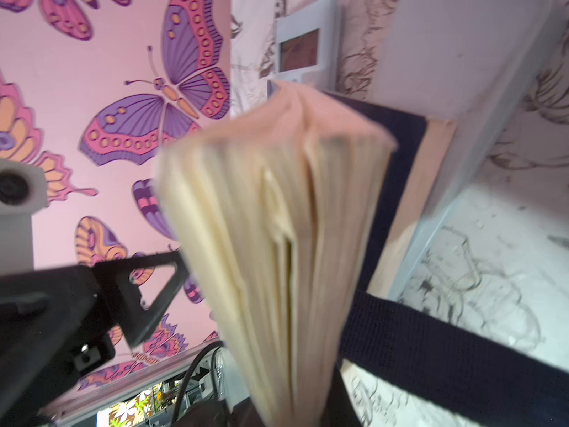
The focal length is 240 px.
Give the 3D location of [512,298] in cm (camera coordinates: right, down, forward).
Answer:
(11.1, 3.9, 11.0)

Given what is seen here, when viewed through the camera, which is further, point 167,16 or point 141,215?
point 141,215

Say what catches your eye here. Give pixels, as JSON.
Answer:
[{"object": "backpack strap", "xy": [482, 355]}]

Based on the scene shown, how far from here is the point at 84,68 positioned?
0.342 meters

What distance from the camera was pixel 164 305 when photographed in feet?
0.605

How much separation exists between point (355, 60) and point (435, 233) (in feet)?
0.409

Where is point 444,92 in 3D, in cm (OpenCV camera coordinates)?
(7.2, -5.0, 10.2)

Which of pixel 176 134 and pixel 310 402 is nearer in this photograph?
pixel 310 402

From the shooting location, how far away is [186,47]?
0.385 metres

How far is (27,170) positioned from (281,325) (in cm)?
20.4

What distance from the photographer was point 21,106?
12.99 inches

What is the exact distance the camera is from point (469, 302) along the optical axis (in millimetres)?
127

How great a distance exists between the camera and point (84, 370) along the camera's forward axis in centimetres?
16.8

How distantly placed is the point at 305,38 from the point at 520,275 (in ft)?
0.671

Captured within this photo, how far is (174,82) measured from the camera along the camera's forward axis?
398mm

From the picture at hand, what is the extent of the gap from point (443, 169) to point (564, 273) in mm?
63

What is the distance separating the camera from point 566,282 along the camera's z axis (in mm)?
93

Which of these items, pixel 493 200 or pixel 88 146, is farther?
pixel 88 146
